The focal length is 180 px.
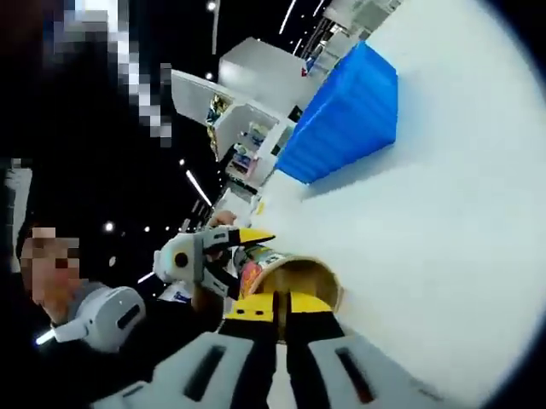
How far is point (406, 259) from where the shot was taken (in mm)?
86

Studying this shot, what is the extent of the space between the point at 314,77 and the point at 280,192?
252.8 centimetres

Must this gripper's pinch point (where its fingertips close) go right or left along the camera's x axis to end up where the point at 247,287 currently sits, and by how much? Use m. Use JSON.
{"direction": "left", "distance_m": 0.034}

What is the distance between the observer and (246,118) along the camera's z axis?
51.86 inches

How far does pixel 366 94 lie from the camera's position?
133 mm

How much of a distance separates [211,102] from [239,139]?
464 mm

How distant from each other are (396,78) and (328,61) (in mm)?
2530

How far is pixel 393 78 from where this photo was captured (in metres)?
0.17

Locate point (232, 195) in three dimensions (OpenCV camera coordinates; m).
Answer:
(-0.354, -0.070, 1.259)

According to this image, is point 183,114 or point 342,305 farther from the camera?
point 183,114

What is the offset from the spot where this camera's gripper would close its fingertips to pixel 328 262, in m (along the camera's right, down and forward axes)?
(0.034, 0.000, 0.038)

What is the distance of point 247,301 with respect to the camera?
0.293 feet

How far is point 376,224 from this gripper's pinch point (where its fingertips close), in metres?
0.07

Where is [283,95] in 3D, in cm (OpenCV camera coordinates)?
(2.8, -177.7, 253.4)

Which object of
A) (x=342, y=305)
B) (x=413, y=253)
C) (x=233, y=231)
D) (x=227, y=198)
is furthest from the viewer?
(x=227, y=198)

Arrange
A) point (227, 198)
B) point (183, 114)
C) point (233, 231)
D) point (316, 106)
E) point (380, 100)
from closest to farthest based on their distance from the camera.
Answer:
point (380, 100) < point (233, 231) < point (316, 106) < point (227, 198) < point (183, 114)

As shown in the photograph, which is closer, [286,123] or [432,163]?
[432,163]

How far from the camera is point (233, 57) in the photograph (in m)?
2.30

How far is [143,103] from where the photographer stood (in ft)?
4.93

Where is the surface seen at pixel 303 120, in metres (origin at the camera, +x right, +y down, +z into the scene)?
(0.047, -0.185, 0.360)

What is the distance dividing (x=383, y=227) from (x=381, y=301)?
56mm

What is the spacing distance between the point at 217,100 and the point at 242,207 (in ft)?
2.89

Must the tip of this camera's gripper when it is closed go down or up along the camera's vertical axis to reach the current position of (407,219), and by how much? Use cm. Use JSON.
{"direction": "up", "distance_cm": 4.6}

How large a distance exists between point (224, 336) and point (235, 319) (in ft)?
0.05

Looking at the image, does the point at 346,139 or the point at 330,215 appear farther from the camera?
the point at 330,215

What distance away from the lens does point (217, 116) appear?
1184 mm

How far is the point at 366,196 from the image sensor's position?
0.16 metres
